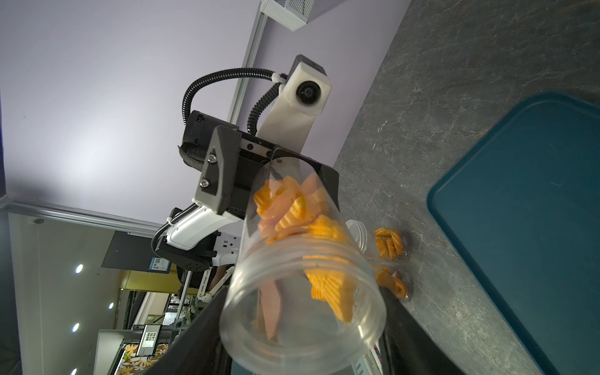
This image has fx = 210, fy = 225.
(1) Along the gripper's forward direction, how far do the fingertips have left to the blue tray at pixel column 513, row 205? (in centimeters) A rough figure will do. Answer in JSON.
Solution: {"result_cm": 18}
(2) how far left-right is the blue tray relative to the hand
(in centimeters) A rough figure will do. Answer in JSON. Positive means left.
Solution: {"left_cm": -29}
